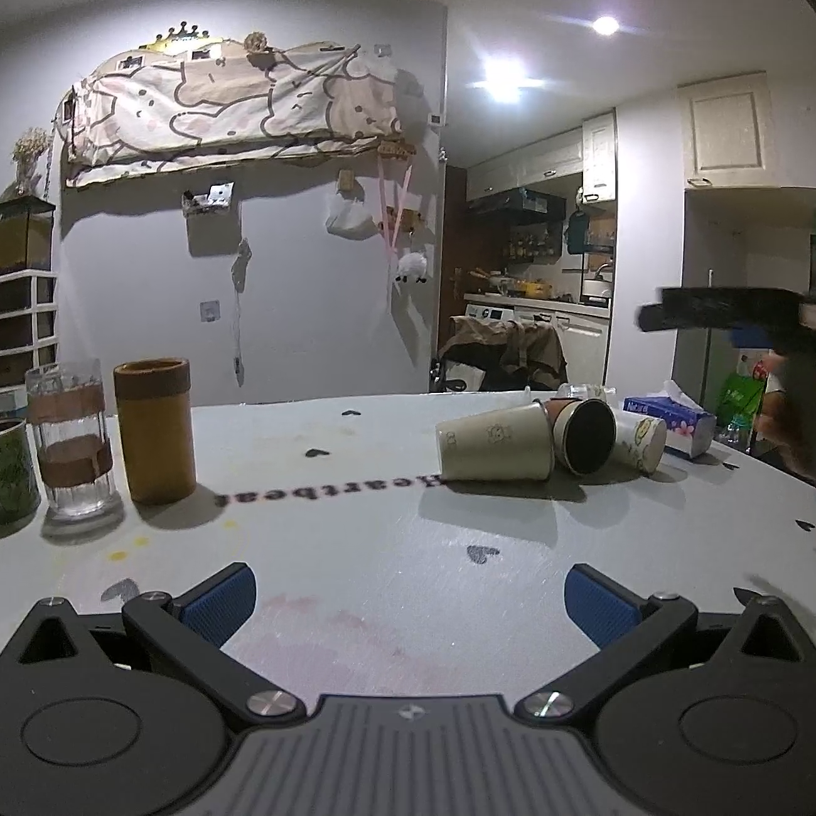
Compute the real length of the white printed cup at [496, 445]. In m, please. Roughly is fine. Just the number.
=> 0.10
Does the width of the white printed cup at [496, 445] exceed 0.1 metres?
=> No
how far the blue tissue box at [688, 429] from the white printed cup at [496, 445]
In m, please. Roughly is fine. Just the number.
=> 0.29
